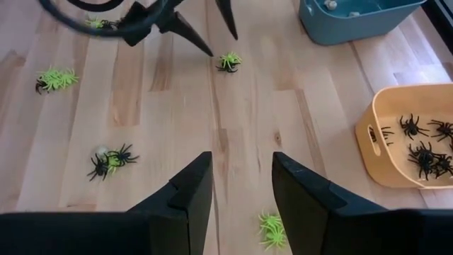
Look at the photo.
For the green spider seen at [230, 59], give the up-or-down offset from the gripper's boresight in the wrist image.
Up 2.8 cm
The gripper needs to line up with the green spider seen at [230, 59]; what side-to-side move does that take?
Left 0.3 cm
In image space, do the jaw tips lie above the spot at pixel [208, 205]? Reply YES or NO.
YES
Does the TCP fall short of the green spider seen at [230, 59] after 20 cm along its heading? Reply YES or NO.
YES
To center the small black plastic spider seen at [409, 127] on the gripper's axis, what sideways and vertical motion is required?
Right 21.4 cm, down 4.4 cm
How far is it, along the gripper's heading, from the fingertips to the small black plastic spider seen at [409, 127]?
~16.4 cm
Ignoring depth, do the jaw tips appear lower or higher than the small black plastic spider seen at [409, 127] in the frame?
Lower
